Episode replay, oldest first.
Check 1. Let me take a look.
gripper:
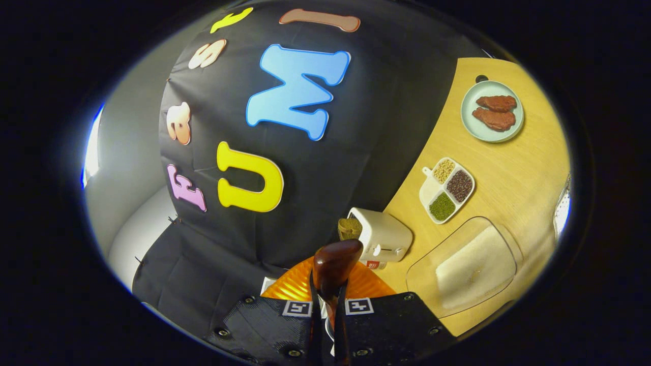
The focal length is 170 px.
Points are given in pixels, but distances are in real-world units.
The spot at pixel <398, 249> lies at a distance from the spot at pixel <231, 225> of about 75.0 centimeters.
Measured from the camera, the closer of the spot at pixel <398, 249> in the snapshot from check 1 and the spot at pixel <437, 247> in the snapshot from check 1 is the spot at pixel <437, 247> in the snapshot from check 1.
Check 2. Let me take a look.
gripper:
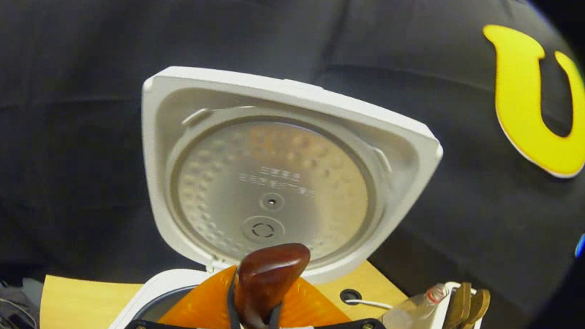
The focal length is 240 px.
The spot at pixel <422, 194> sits 43.8 centimeters from the camera.
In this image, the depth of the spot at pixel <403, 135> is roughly 14.8 centimeters.
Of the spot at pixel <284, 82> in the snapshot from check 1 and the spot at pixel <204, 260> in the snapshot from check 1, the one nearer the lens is the spot at pixel <284, 82> in the snapshot from check 1.
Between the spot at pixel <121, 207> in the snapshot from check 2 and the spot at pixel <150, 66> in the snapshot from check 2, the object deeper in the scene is the spot at pixel <150, 66> in the snapshot from check 2.
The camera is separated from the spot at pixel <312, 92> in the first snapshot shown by 41.9 centimeters.
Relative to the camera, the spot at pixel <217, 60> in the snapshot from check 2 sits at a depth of 69.8 centimeters.
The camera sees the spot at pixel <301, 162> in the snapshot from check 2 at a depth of 16.9 centimeters.
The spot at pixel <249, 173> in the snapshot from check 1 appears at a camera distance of 61.9 centimeters.
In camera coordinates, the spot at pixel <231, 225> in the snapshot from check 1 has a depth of 70.1 centimeters.
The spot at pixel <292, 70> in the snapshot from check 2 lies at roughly 57.5 centimeters from the camera.
